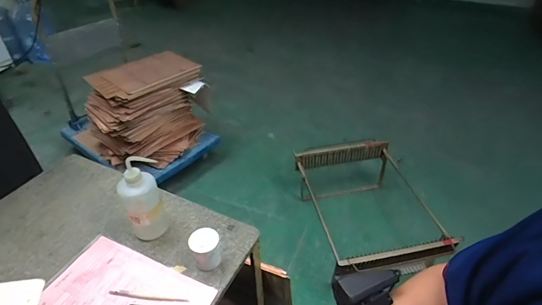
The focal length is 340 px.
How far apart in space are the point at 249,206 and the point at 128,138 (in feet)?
1.848

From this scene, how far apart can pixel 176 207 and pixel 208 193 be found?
0.726 metres

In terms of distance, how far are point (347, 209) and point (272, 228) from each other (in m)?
0.317

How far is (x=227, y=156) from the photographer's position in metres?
1.656

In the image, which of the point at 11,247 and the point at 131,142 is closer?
the point at 11,247

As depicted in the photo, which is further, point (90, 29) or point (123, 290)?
point (90, 29)

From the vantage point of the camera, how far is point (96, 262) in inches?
26.76

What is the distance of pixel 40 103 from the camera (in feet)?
7.240

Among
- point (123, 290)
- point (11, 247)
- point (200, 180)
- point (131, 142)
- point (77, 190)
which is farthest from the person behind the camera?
point (200, 180)

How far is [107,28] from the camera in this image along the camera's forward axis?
4.977 ft

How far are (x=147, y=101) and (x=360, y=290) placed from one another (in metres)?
1.161

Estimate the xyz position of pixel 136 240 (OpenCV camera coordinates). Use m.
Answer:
(-0.282, 0.184, 0.707)

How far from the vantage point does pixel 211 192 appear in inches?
59.41

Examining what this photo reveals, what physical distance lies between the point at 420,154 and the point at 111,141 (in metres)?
1.282

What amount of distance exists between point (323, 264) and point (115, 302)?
0.742 meters

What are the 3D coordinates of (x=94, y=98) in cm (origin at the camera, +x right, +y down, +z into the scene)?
(-70.4, -21.3, 134.5)

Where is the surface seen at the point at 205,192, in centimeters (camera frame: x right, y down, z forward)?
(-29.2, 17.5, 150.1)

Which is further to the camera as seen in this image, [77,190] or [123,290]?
[77,190]

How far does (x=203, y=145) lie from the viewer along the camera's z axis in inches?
60.18

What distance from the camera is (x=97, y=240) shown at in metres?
0.715

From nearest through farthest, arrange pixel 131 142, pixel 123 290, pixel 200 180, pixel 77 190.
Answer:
pixel 123 290 → pixel 77 190 → pixel 131 142 → pixel 200 180

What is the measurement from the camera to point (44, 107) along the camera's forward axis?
218.9 centimetres

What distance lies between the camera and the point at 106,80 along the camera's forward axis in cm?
130.5
